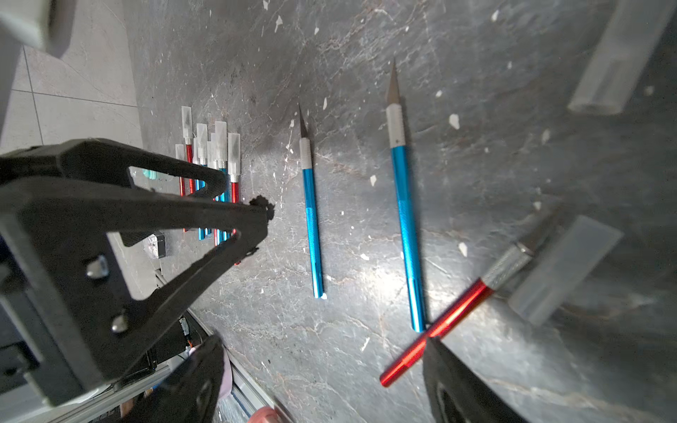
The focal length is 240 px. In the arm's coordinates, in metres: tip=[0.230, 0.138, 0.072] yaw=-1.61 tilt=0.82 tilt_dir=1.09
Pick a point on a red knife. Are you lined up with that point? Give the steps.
Red knife: pixel (450, 318)
Going straight down, the gripper lands at: (404, 290)
Offset right in the image: about 0.028 m
Offset up in the image: about -0.003 m
Image right, in the arm's axes = (cos(yaw), sin(yaw)) = (cos(-1.61), sin(-1.61)) = (-0.039, -0.999)
Image up, in the arm's axes = (-sin(yaw), cos(yaw)) = (0.999, -0.039)
Move = offset right * image right + offset up * image up = 0.028 * (-0.039, -0.999) + (-0.003) * (0.999, -0.039) = (-0.004, -0.028) m
Goal = tip + move = (0.230, 0.138) + (-0.004, -0.028) = (0.226, 0.110) m
Distance to move = sqrt((-0.004)^2 + (-0.028)^2) = 0.028 m
Lined up (within 0.02 m)? 0.028 >= 0.02, so no
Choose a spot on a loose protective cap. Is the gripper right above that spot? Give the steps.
Loose protective cap: pixel (564, 270)
Going straight down, the gripper lands at: (404, 290)
Offset right in the image: about 0.065 m
Offset up in the image: about 0.031 m
Image right, in the arm's axes = (cos(yaw), sin(yaw)) = (cos(-1.61), sin(-1.61)) = (-0.039, -0.999)
Image up, in the arm's axes = (-sin(yaw), cos(yaw)) = (0.999, -0.039)
Move = offset right * image right + offset up * image up = 0.065 * (-0.039, -0.999) + 0.031 * (0.999, -0.039) = (0.028, -0.066) m
Goal = tip + move = (0.230, 0.138) + (0.028, -0.066) = (0.258, 0.072) m
Distance to move = sqrt(0.028^2 + (-0.066)^2) = 0.072 m
Lined up (within 0.02 m)? 0.072 >= 0.02, so no
